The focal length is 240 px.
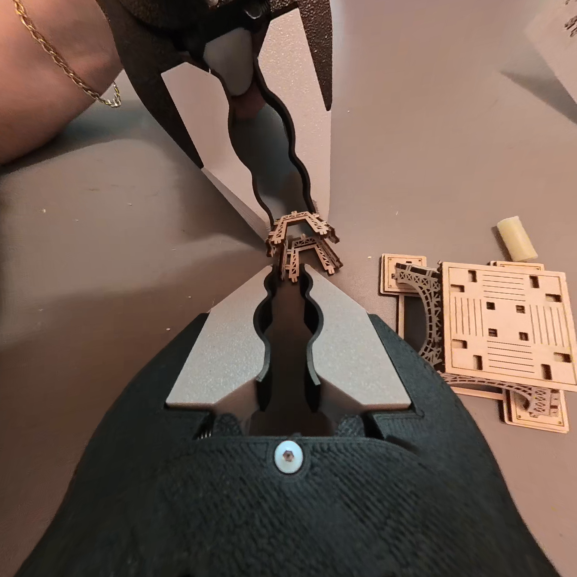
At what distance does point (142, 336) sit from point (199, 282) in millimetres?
50

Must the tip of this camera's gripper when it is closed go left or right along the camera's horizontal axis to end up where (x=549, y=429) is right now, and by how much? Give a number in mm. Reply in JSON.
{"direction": "right", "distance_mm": 120}

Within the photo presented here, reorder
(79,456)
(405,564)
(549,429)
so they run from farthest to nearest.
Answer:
(79,456) → (549,429) → (405,564)

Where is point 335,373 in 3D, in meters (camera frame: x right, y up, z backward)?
(0.014, -0.025, -0.071)

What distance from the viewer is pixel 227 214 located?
176mm

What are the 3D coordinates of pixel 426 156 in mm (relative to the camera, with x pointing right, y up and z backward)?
(94, 90, -165)

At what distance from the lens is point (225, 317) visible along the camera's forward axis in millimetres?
92

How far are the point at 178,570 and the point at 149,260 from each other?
0.566 feet

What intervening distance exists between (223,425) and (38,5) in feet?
0.89

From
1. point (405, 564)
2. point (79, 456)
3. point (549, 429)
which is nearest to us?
point (405, 564)

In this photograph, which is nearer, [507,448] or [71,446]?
[507,448]

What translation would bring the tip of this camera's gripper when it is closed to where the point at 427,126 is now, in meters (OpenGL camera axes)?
(0.098, 0.100, -0.019)

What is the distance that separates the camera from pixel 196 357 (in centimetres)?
7.6

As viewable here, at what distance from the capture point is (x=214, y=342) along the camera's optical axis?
8.1 cm

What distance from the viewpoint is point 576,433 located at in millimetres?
112

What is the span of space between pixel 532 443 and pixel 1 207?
40.5cm

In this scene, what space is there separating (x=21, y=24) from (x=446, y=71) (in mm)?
295

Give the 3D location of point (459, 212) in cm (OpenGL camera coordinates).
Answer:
(10.6, 4.7, -15.0)

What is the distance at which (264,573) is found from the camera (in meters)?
0.04

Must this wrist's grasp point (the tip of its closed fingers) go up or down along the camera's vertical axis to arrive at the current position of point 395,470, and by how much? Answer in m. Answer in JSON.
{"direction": "down", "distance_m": 0.050}

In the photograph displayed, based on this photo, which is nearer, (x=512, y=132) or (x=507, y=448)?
(x=507, y=448)

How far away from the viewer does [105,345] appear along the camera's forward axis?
16.1 cm

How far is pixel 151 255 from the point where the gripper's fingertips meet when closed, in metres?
0.10

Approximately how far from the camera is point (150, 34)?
4.14 inches

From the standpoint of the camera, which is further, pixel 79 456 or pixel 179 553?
pixel 79 456

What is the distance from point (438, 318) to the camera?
109 millimetres

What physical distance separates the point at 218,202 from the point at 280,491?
0.578ft
